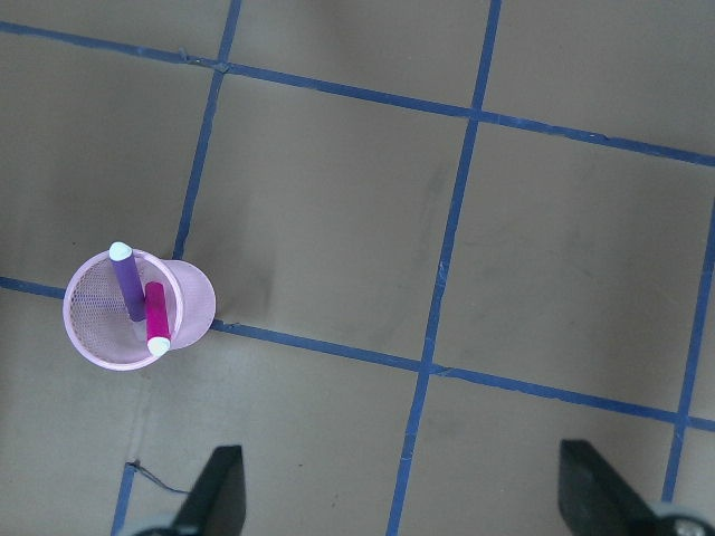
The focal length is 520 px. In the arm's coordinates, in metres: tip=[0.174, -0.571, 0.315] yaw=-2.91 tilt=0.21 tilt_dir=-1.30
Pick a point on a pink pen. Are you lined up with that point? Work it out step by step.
Pink pen: pixel (154, 302)
Spot straight below the gripper: (378, 366)
Offset right in the image ≈ -0.174 m
Offset up in the image ≈ 0.060 m
Image right, in the arm's axes = (cos(yaw), sin(yaw)) = (cos(-2.91), sin(-2.91)) = (-0.973, -0.230)
Image up, in the arm's axes = (-sin(yaw), cos(yaw)) = (0.230, -0.973)
Move = offset right × image right + offset up × image up = -0.174 × (-0.973, -0.230) + 0.060 × (0.230, -0.973) = (0.183, -0.018) m
Target = tip + move = (0.174, -0.571) + (0.183, -0.018) = (0.357, -0.589) m
Length of the move = √(0.183² + (-0.018)²) = 0.184 m
Lined up (within 0.02 m)? 0.184 ≥ 0.02, so no
